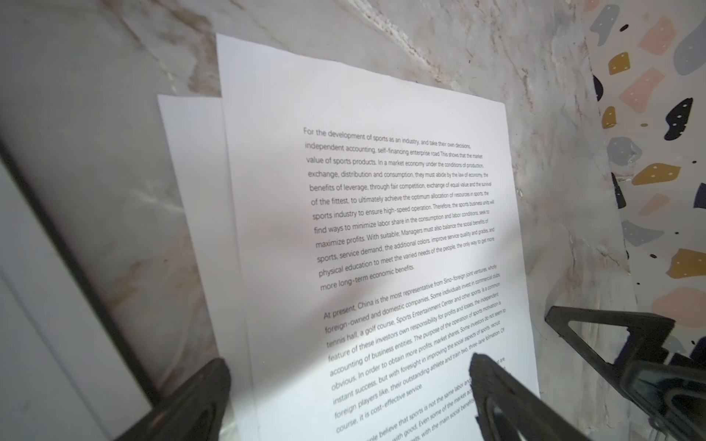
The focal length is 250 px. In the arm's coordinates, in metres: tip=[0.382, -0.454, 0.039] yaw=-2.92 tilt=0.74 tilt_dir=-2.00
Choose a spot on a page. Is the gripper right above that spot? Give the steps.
Page: pixel (378, 221)
Going straight down, the gripper lands at: (320, 354)
Gap right in the picture ≈ 0.033 m
Gap up in the picture ≈ 0.059 m
Picture right, in the arm's axes = (cos(yaw), sin(yaw)) = (cos(-2.92), sin(-2.92)) = (-0.976, -0.220)
Picture up, in the arm's axes = (-sin(yaw), cos(yaw)) = (0.220, -0.976)
Move = gap right × picture right + gap up × picture up = 0.033 × (-0.976, -0.220) + 0.059 × (0.220, -0.976) = (-0.019, -0.065) m
Goal = tip + move = (0.382, -0.454) + (-0.019, -0.065) = (0.363, -0.519) m
Length of the move = √((-0.019)² + (-0.065)²) = 0.068 m
Lined up (within 0.02 m)? 0.068 ≥ 0.02, so no
